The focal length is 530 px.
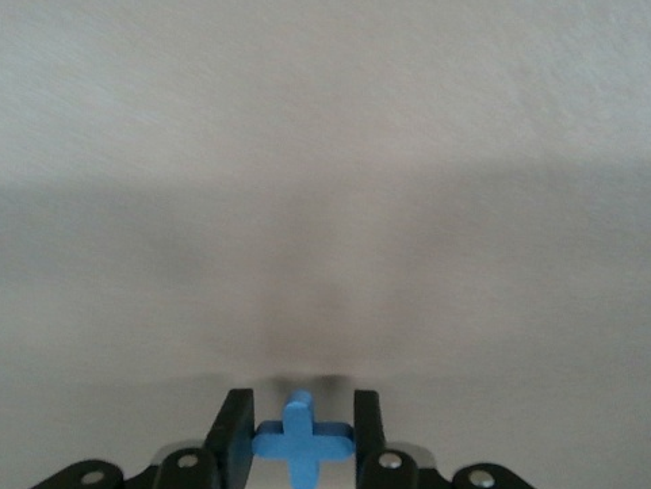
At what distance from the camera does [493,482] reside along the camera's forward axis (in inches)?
4.21

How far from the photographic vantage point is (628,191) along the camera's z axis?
6.16 inches

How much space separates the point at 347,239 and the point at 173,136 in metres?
0.061

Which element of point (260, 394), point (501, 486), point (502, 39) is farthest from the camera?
point (260, 394)

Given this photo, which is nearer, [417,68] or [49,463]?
[417,68]

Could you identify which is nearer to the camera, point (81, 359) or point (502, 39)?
point (502, 39)

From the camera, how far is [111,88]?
157 mm

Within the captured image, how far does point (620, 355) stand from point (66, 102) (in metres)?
0.190

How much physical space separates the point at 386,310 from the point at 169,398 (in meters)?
0.078

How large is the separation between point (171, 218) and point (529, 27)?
121 mm

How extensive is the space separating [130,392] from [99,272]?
4.1 centimetres

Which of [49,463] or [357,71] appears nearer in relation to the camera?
[357,71]

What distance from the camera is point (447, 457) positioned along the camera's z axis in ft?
0.573

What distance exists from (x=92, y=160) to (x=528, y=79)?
133 mm

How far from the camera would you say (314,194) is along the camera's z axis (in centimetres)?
16.1

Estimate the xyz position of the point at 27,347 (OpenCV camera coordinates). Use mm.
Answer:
(-98, 34, 173)

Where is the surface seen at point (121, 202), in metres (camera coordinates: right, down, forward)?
(-0.063, -0.013, 0.163)

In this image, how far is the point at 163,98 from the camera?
0.515ft

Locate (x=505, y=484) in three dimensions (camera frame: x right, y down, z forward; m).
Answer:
(0.037, 0.049, 0.107)

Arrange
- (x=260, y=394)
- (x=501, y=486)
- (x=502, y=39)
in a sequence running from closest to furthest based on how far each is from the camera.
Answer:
(x=501, y=486)
(x=502, y=39)
(x=260, y=394)

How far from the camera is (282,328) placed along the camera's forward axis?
0.169 metres

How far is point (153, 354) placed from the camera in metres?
0.172

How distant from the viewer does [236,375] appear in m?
0.172
